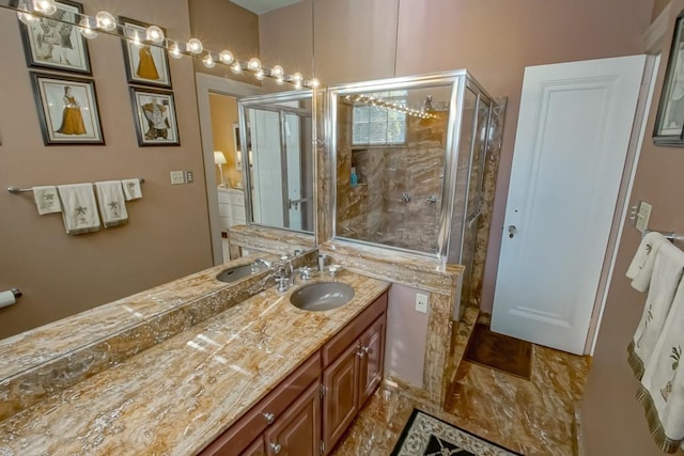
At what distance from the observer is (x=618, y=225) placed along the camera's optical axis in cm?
215

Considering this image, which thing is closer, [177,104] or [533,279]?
[177,104]

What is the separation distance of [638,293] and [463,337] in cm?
145

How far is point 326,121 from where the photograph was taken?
208cm

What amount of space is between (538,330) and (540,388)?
0.58 m

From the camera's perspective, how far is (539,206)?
237 cm

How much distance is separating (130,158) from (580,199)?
2.76m

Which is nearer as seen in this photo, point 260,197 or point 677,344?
point 677,344

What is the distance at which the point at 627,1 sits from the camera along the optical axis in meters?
1.91

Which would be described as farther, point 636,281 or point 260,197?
point 260,197

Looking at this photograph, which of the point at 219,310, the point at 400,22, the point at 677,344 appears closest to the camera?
the point at 677,344

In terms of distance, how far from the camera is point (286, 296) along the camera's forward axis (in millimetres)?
1701

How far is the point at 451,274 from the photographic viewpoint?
66.7 inches

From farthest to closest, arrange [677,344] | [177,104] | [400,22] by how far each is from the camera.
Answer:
1. [400,22]
2. [177,104]
3. [677,344]

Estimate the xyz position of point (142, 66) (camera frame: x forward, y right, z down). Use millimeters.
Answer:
(1127, -742, -601)

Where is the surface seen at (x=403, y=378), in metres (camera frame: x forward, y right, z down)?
(2.00, 0.41, 1.00)

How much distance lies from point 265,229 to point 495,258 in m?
2.02

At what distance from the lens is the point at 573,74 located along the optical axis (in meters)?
2.09

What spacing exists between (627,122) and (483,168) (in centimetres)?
91

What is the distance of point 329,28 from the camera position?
223 centimetres

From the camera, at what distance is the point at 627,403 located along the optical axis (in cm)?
113

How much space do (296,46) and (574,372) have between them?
3.00 meters

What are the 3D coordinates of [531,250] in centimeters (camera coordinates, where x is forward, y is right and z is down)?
(245, 154, 18)
